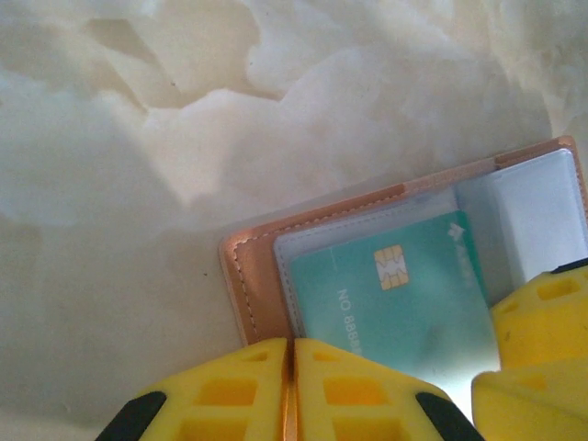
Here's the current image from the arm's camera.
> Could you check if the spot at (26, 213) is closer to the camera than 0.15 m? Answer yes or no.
Yes.
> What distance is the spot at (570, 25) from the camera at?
Approx. 16.2 cm.
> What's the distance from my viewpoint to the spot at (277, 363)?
Approx. 7.5 cm.
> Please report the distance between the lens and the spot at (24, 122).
Approx. 7.1 cm.
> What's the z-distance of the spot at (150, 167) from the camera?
Approx. 8.2 cm.
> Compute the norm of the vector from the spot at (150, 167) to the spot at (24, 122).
Approx. 2.5 cm.
